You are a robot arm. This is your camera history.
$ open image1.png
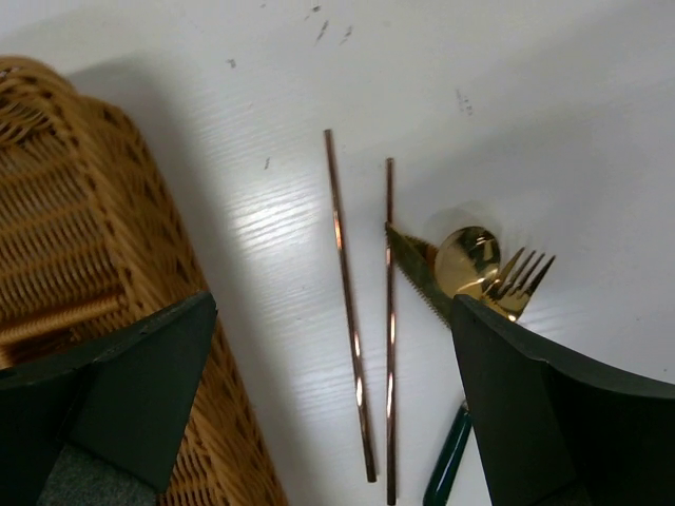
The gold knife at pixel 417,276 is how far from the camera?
239 millimetres
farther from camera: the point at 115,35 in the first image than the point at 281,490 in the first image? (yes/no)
no
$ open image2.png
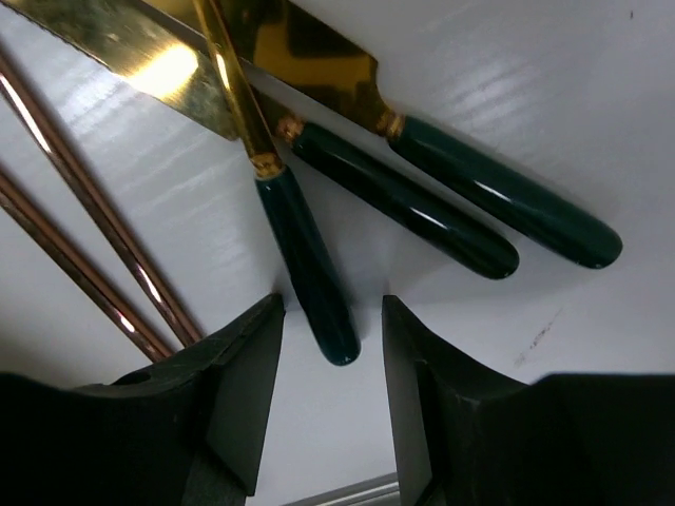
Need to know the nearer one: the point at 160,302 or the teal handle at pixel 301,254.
the teal handle at pixel 301,254
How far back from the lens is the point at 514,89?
105 millimetres
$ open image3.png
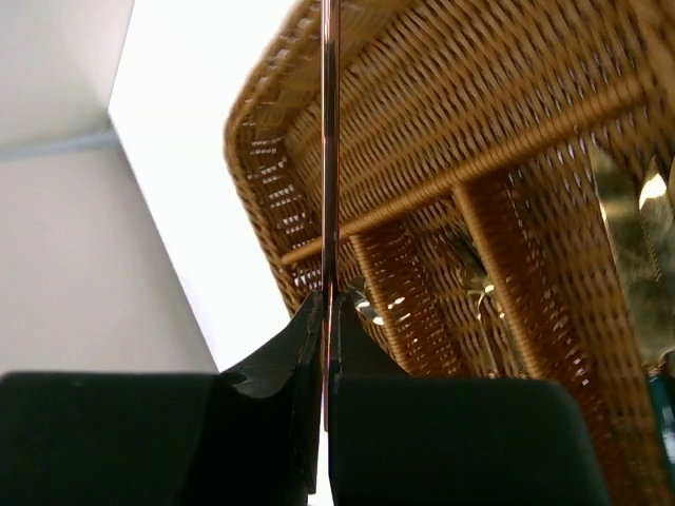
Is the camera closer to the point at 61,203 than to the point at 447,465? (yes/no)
no
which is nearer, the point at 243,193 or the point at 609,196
the point at 609,196
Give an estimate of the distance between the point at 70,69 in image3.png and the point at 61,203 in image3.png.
229 millimetres
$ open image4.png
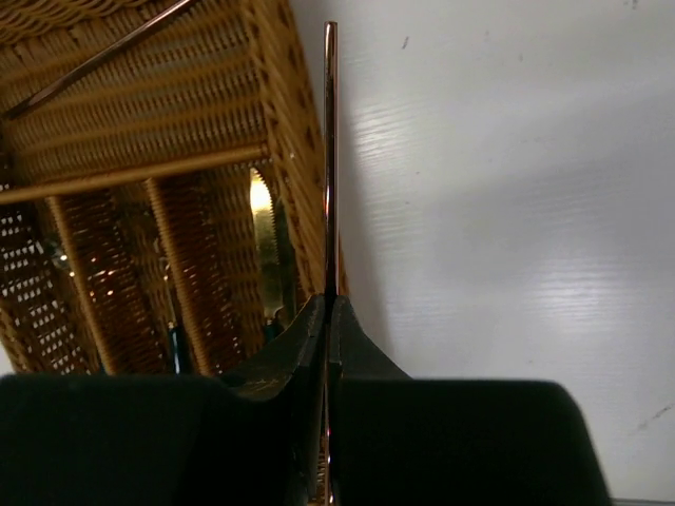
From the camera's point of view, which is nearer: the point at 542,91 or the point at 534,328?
the point at 542,91
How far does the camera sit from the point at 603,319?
266 millimetres
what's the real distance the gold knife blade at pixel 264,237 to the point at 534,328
198 millimetres
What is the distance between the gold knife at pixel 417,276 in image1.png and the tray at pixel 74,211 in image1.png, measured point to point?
214 millimetres
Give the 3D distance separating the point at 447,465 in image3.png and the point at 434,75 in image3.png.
250 millimetres
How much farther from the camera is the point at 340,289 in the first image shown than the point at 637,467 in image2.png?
226 millimetres
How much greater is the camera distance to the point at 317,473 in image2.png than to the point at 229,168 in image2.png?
120 millimetres
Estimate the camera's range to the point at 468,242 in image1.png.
214 millimetres
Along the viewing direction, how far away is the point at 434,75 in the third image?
245 millimetres
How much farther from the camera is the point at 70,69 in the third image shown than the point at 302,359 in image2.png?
399 millimetres
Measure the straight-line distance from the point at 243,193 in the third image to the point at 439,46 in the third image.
185 millimetres
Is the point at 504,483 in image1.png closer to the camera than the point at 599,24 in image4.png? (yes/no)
yes
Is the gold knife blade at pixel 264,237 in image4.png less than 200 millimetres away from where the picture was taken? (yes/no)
no
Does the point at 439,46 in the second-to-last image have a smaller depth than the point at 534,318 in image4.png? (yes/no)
yes
